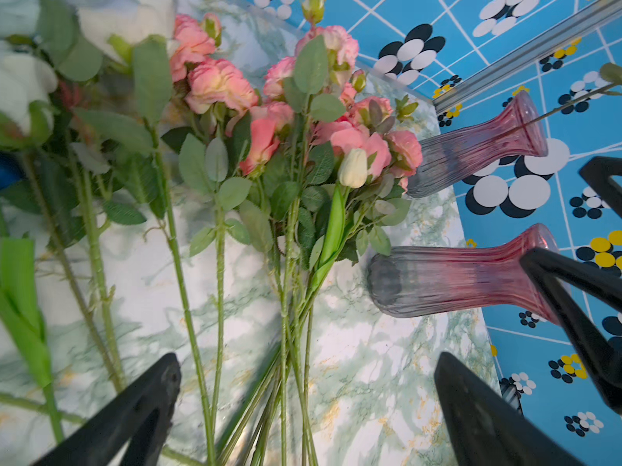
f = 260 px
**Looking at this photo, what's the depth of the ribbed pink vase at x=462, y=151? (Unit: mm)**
About 447 millimetres.

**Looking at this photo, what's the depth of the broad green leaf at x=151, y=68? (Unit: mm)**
About 204 millimetres.

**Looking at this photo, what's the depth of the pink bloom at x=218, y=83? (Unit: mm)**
About 259 millimetres.

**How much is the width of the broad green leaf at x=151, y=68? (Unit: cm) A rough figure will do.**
About 3 centimetres.

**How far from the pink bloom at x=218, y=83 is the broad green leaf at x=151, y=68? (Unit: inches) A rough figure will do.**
About 3 inches.

